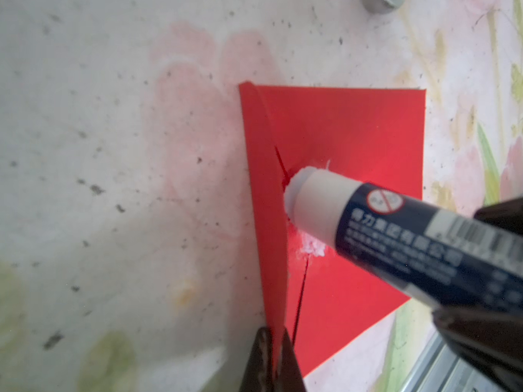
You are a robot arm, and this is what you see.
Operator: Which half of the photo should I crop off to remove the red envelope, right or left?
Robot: right
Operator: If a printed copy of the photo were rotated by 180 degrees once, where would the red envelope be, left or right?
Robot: left
